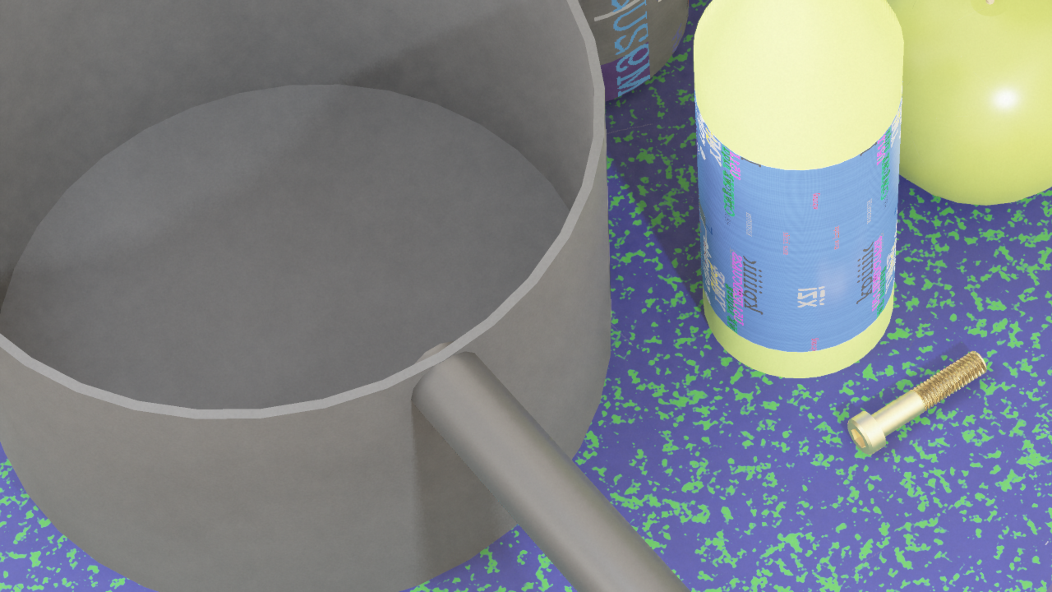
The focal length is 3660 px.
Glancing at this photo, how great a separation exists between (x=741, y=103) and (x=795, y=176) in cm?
3.0

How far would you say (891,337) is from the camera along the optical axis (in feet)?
3.678

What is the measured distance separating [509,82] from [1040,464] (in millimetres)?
201

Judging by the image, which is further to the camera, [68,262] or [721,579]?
[68,262]

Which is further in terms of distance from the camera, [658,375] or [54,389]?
[658,375]

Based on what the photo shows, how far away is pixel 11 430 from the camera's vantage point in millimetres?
1062

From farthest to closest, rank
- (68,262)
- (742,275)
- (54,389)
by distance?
(68,262), (742,275), (54,389)

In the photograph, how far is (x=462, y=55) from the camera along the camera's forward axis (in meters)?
1.144

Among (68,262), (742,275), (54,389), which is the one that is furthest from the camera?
(68,262)

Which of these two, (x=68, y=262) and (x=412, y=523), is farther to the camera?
(x=68, y=262)

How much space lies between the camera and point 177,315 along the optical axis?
1.137 metres

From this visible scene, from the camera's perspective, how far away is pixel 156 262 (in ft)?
3.766

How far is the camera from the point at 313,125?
46.20 inches

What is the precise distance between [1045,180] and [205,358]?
0.262 m

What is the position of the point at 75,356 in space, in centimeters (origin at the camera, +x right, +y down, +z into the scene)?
(-13.9, 1.9, 113.1)

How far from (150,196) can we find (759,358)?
7.98 inches

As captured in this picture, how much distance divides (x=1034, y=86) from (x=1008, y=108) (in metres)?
0.010

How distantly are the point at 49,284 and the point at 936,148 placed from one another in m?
0.279

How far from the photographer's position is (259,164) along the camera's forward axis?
116.6cm

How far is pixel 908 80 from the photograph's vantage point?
1.098 meters

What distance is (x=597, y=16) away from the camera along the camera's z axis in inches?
44.54

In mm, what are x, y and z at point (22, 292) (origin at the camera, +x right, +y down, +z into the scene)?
(-157, -1, 1145)

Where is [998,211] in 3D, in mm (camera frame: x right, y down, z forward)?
(148, -26, 1144)
